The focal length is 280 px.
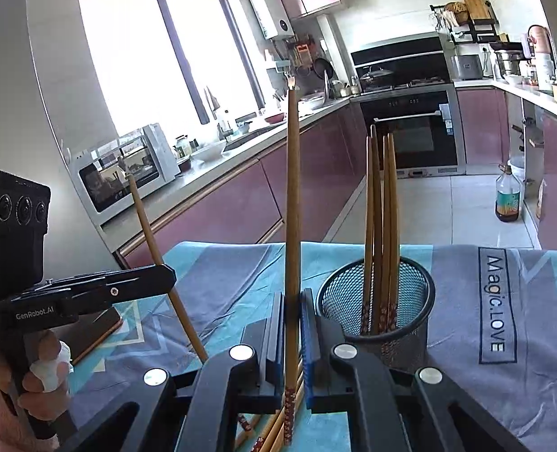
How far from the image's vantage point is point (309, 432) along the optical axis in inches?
7.30

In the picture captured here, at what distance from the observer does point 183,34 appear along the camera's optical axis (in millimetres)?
1602

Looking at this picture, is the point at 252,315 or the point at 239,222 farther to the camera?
the point at 239,222

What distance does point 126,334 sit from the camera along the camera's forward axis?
385 mm

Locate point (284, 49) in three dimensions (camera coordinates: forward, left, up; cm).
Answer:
(233.1, -4.4, 174.5)

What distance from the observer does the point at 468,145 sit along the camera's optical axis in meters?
1.778

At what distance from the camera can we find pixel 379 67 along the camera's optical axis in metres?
2.130

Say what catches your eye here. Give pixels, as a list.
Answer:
- black mesh cup (412, 344)

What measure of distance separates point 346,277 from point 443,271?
0.154m

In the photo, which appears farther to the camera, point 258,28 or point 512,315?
point 258,28

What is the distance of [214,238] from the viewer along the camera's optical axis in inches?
37.56

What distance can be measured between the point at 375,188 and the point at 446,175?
7.477ft

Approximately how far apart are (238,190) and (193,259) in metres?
0.571

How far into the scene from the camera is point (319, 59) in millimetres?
2459

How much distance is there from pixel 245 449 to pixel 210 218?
2.679 ft

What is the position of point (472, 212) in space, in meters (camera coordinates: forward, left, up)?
(1.473, -1.253, 0.094)

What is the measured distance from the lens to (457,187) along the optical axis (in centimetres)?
180.3

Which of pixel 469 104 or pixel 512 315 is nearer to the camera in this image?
pixel 512 315
